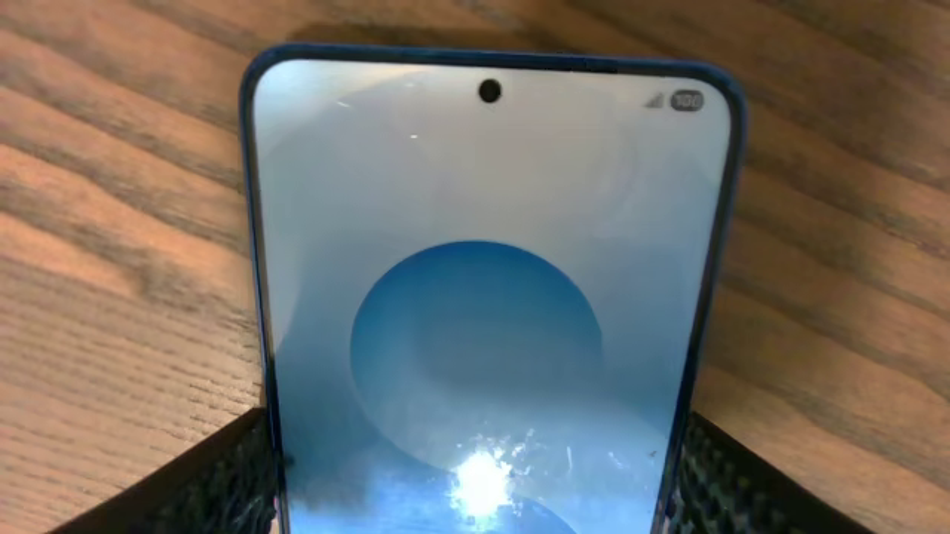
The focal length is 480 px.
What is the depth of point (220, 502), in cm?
7.3
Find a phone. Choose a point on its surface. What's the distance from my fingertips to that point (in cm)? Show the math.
Where the fingertips would meet: pixel (473, 438), depth ≈ 9.5 cm
Phone: pixel (490, 190), depth ≈ 7.4 cm
Forward = object depth - fingertip depth = 7.4 - 9.5 = -2.1 cm
Right of the fingertips ≈ 0.3 cm
Down from the fingertips ≈ -4.6 cm
Straight-line distance = sqrt(forward^2 + right^2 + down^2) = sqrt((-2.1)^2 + 0.3^2 + (-4.6)^2) = 5.1 cm
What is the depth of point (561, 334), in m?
0.080
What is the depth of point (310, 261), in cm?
7.8
